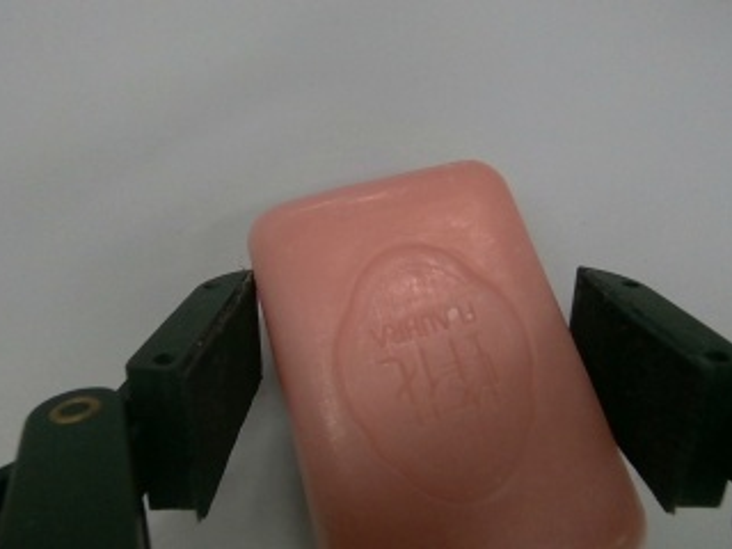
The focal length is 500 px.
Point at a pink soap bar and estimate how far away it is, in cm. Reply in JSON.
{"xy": [456, 449], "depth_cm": 8.1}
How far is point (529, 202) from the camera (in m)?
0.125
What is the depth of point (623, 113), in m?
0.134
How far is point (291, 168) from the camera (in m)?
0.127
